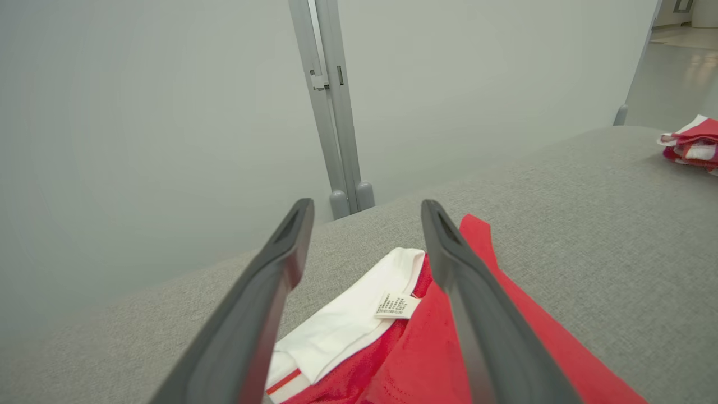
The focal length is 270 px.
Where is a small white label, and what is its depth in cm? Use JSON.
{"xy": [397, 303], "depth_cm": 20.0}
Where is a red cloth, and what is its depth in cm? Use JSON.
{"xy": [407, 369], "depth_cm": 16.1}
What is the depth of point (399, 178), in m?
0.70
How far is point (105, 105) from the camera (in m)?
0.42
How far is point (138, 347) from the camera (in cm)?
21.7
